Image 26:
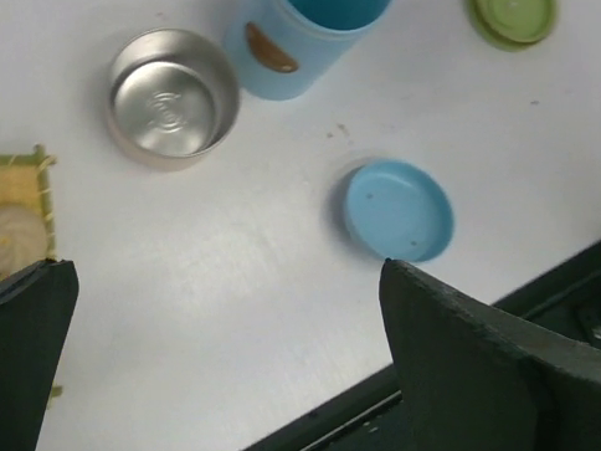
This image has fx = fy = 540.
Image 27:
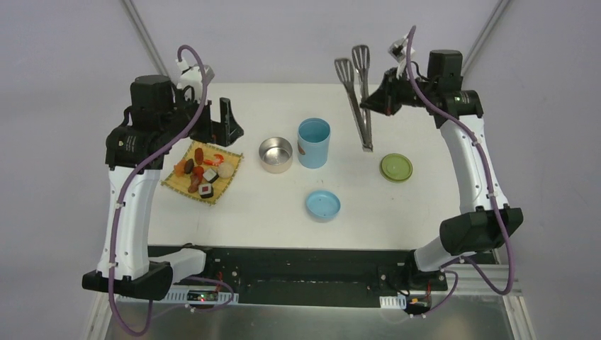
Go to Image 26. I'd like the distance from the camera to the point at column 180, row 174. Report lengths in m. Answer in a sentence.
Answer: The estimated depth of the point at column 180, row 174 from the camera is 0.503m.
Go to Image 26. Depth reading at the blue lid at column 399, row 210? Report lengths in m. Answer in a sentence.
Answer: The depth of the blue lid at column 399, row 210 is 0.567m.
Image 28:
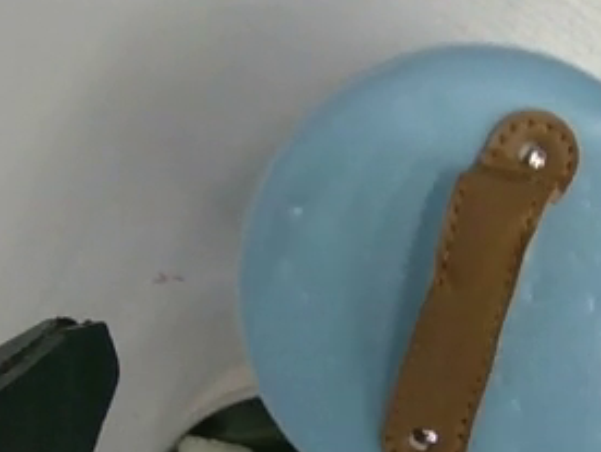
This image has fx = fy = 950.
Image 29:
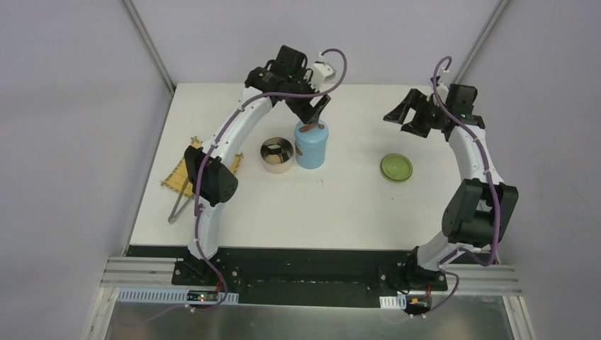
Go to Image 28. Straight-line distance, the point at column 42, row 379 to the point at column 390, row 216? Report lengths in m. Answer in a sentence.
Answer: The straight-line distance between the point at column 42, row 379 and the point at column 390, row 216 is 0.096m.
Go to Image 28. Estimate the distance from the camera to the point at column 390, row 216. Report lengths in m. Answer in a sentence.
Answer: The point at column 390, row 216 lies at roughly 0.202m from the camera.
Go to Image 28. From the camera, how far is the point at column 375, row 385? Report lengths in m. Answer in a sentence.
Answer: The estimated depth of the point at column 375, row 385 from the camera is 0.204m.
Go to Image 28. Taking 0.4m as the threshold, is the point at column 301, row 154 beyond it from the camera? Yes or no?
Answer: No.
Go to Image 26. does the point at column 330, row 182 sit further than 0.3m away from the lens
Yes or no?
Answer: Yes.
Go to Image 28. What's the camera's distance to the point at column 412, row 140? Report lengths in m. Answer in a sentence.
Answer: Along the camera's viewing axis, the point at column 412, row 140 is 0.201m out.
